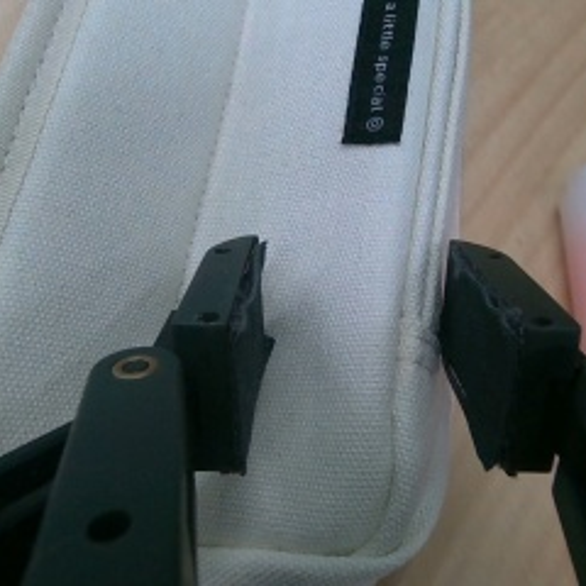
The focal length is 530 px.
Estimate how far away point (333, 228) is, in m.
0.126
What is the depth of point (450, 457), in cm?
12.4
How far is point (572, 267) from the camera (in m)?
0.140
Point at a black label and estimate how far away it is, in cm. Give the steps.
Location: (379, 86)
Endpoints: (355, 68), (408, 75)
Apparent span = √((408 - 355)² + (75 - 68)²) = 53 px
True span ≈ 1.5 cm
Distance from the camera = focal length · true span / apparent span = 530 · 1.5 / 53 = 15.0 cm
